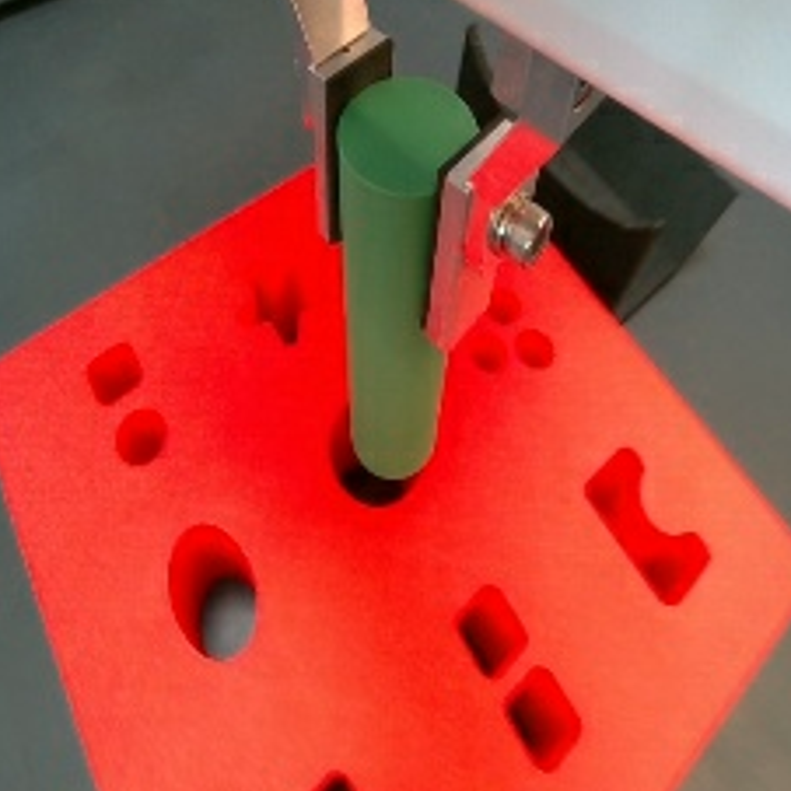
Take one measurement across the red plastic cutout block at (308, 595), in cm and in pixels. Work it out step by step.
Physical size ~ 22.8 cm
Opposite edges: (81, 735), (663, 379)
Size in the image = sqrt((663 - 81)**2 + (735 - 379)**2) = 682 px
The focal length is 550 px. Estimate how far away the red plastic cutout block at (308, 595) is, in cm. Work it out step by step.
Distance from the camera = focal length * physical size / size in the image = 550 * 22.8 / 682 = 18.4 cm
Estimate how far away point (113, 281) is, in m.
0.287
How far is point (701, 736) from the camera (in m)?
0.171
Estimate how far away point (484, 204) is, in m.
0.110
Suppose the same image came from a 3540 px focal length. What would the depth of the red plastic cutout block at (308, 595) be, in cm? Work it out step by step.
Distance from the camera = focal length * physical size / size in the image = 3540 * 22.8 / 682 = 118.3 cm
